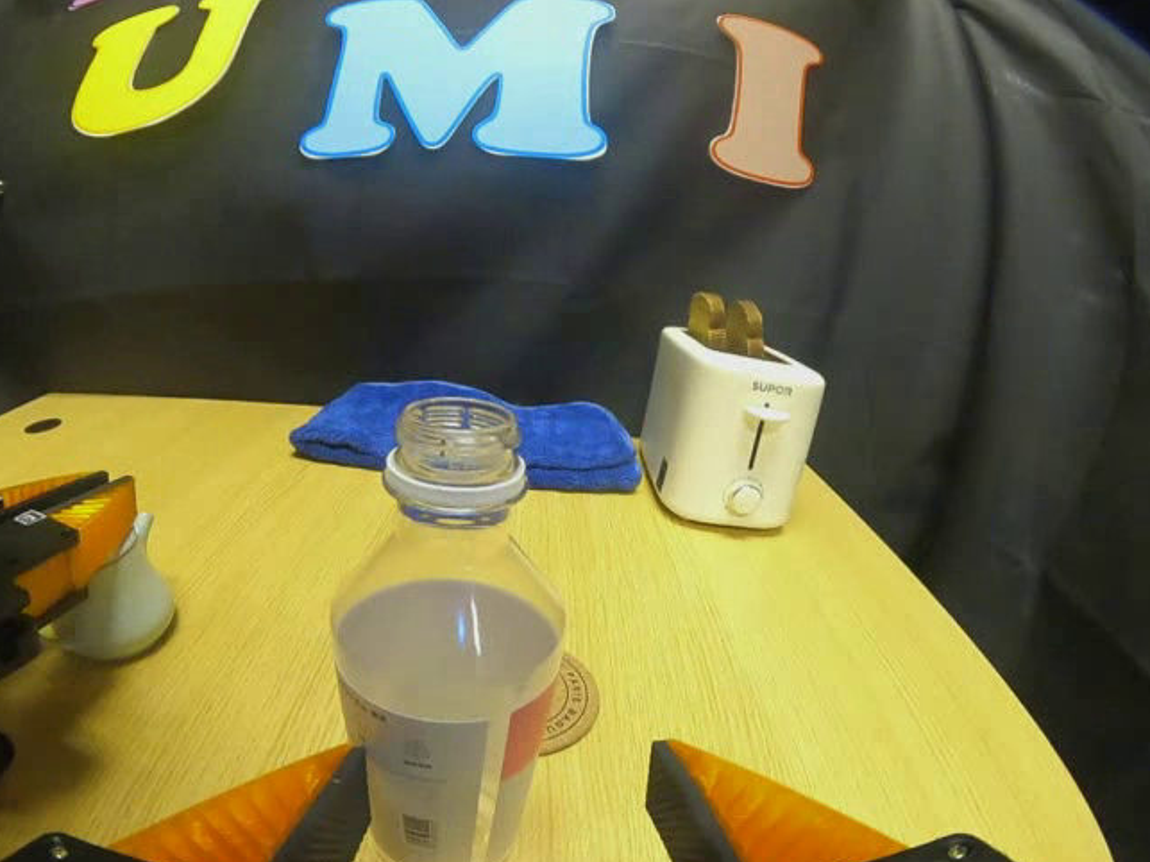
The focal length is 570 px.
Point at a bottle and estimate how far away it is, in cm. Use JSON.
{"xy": [444, 617], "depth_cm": 12.6}
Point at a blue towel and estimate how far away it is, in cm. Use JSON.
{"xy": [580, 451], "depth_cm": 51.2}
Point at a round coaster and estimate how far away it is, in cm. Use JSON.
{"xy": [571, 692], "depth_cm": 27.3}
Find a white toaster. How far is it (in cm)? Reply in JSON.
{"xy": [730, 403], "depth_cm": 39.8}
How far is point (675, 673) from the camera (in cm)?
29.6
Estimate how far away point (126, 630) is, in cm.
25.3
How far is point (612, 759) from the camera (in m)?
0.241
